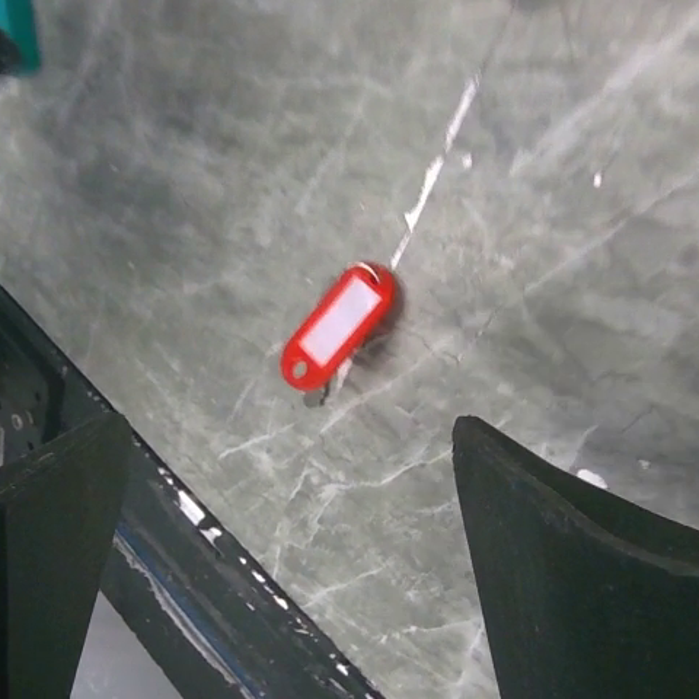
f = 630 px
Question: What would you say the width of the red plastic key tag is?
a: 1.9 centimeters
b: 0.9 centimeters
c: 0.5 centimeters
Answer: a

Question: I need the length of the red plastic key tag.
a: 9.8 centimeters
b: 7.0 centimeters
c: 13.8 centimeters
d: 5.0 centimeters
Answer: d

